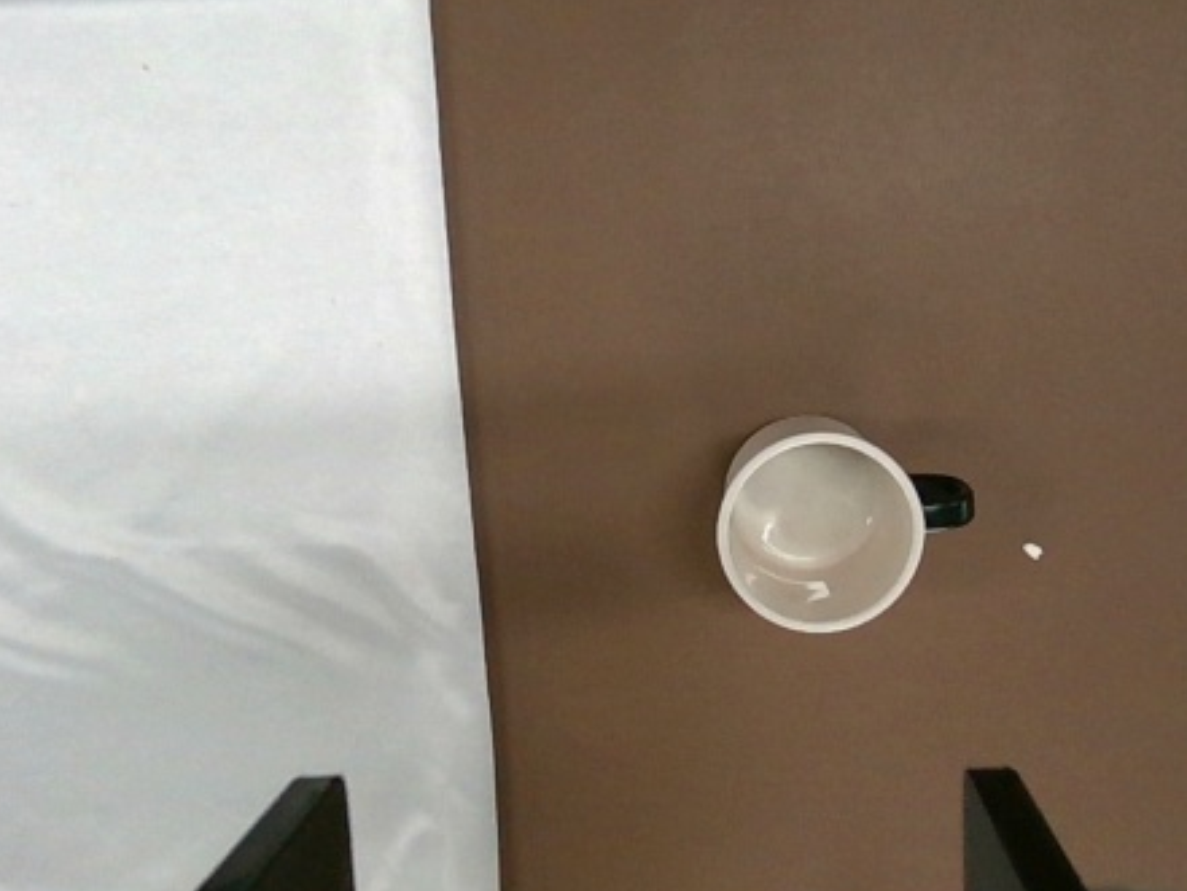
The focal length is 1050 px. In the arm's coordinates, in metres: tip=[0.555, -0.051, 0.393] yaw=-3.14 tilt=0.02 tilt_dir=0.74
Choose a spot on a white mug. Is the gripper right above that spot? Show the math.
White mug: pixel (824, 523)
Spot straight below the gripper: (709, 427)
Offset right in the picture ≈ 0.062 m
Offset up in the picture ≈ -0.053 m
Picture right, in the arm's axes = (cos(yaw), sin(yaw)) = (cos(-3.14), sin(-3.14)) = (-1.000, -0.002)
Picture up, in the arm's axes = (-sin(yaw), cos(yaw)) = (0.002, -1.000)
Move = offset right × picture right + offset up × picture up = 0.062 × (-1.000, -0.002) + (-0.053) × (0.002, -1.000) = (-0.062, 0.053) m
New position = tip + move = (0.555, -0.051) + (-0.062, 0.053) = (0.493, 0.002) m
Distance to move = √((-0.062)² + 0.053²) = 0.082 m
Lined up (within 0.02 m)? 0.082 ≥ 0.02, so no
